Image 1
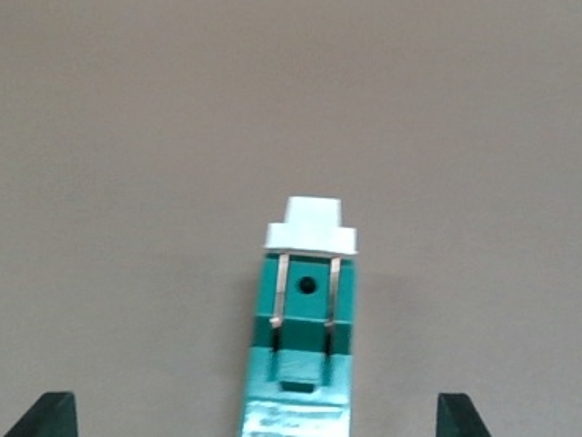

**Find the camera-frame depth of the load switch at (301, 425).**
From where the picture was taken, the load switch at (301, 425) is about 23.9 centimetres away.

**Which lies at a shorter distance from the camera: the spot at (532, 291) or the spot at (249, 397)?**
When the spot at (532, 291) and the spot at (249, 397) are compared by distance to the camera, the closer is the spot at (249, 397).

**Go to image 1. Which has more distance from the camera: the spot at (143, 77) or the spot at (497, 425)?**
Comparing the spot at (497, 425) with the spot at (143, 77), the object at greater depth is the spot at (143, 77).

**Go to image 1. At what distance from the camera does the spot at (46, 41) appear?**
The distance between the lens and the spot at (46, 41) is 40.8 centimetres.

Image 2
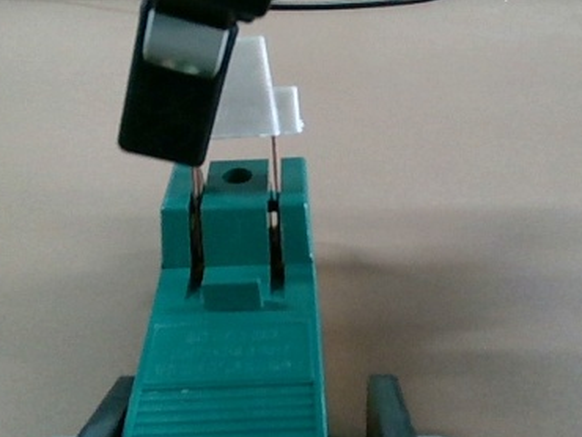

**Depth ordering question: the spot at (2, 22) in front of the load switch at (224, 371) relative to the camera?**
No

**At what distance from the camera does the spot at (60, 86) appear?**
In this image, the depth of the spot at (60, 86) is roughly 36.9 centimetres.

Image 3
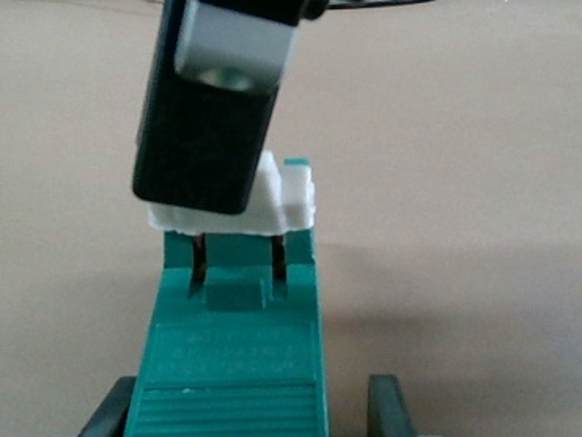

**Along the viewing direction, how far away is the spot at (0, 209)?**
The distance from the camera to the spot at (0, 209) is 25.8 centimetres.

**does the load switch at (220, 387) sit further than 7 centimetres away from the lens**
Yes

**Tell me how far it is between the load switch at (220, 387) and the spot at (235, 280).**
The distance separating the load switch at (220, 387) and the spot at (235, 280) is roughly 3.0 centimetres.

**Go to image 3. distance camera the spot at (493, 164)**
The distance from the camera to the spot at (493, 164) is 27.8 centimetres.

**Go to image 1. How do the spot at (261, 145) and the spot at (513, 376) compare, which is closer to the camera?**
Between the spot at (261, 145) and the spot at (513, 376), the one more in the foreground is the spot at (513, 376).

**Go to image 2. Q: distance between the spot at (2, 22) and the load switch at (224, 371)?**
Taking depth into account, the spot at (2, 22) and the load switch at (224, 371) are 44.8 centimetres apart.

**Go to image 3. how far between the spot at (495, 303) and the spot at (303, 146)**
Taking depth into account, the spot at (495, 303) and the spot at (303, 146) are 13.1 centimetres apart.

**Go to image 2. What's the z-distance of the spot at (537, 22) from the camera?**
The spot at (537, 22) lies at roughly 45.5 centimetres from the camera.

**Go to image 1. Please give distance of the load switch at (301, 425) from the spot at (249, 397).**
The distance from the load switch at (301, 425) to the spot at (249, 397) is 2.3 centimetres.

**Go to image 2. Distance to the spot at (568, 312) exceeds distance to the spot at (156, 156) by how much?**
The distance from the camera to the spot at (568, 312) exceeds that to the spot at (156, 156) by 4.6 centimetres.

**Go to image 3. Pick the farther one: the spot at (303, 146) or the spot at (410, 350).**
Seen from the camera, of the spot at (303, 146) and the spot at (410, 350) the further one is the spot at (303, 146).

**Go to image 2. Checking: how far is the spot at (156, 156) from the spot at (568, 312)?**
Going straight from the spot at (156, 156) to the spot at (568, 312) covers 14.0 centimetres.

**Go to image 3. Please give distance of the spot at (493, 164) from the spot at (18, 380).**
The direct distance between the spot at (493, 164) and the spot at (18, 380) works out to 21.1 centimetres.

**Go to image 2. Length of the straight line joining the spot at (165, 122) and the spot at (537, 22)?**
Going straight from the spot at (165, 122) to the spot at (537, 22) covers 39.9 centimetres.

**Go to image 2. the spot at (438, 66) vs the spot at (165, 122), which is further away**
In terms of distance to the camera, between the spot at (438, 66) and the spot at (165, 122) the larger belongs to the spot at (438, 66).

